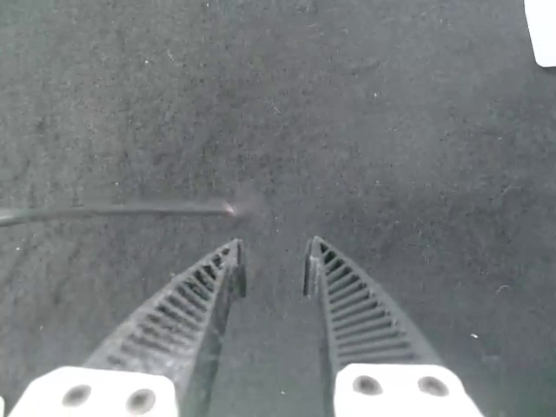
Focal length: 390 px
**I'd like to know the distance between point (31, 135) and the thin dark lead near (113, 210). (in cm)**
6.6cm

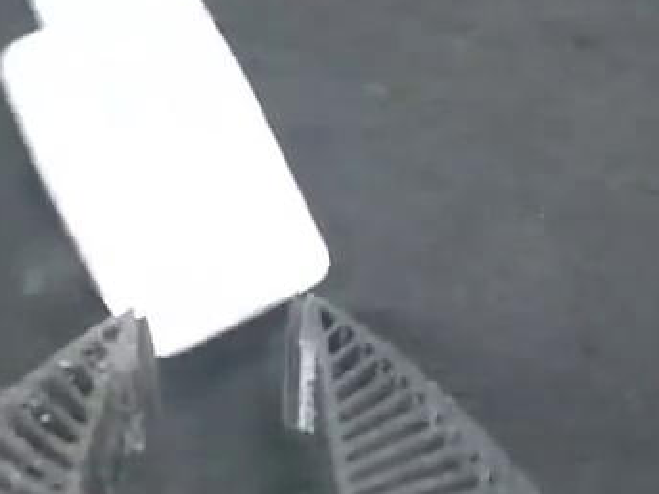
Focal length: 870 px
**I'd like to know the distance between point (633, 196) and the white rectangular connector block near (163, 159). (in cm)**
7.9cm

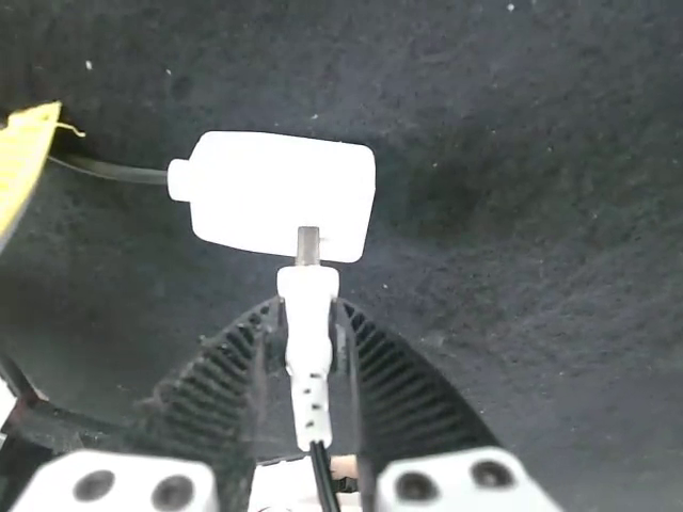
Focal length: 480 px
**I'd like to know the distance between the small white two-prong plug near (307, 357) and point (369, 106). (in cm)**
6.6cm

